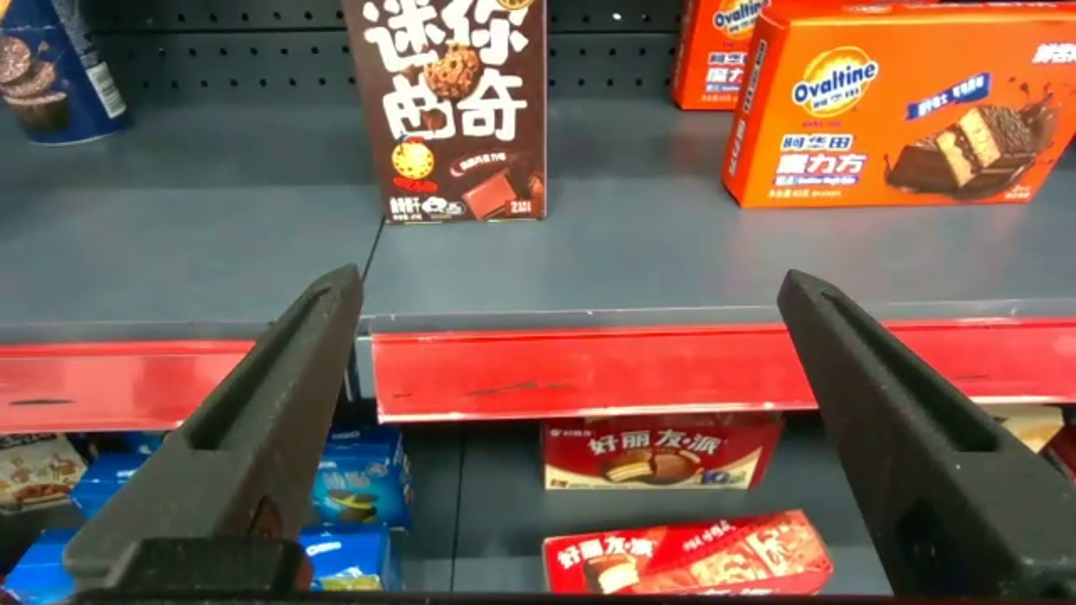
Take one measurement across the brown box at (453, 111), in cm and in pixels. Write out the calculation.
Actual size ≈ 9.1 cm
Edges: (365, 111), (545, 111)
Apparent size = 545 - 365 = 180 px
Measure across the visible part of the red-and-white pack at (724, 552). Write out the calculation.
Actual size ≈ 24.1 cm
Edges: (543, 552), (826, 552)
Apparent size = 826 - 543 = 283 px
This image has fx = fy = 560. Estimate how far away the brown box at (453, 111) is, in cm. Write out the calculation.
Depth = focal length * actual size / apparent size = 560 * 9.1 / 180 = 28.3 cm
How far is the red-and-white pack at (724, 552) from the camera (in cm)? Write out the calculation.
Depth = focal length * actual size / apparent size = 560 * 24.1 / 283 = 47.7 cm
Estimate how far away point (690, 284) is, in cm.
26.3
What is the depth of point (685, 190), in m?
0.34
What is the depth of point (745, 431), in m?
0.58
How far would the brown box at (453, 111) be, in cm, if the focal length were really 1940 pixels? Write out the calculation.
Depth = focal length * actual size / apparent size = 1940 * 9.1 / 180 = 98.1 cm
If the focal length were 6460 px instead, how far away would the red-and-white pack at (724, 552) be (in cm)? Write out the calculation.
Depth = focal length * actual size / apparent size = 6460 * 24.1 / 283 = 550.1 cm
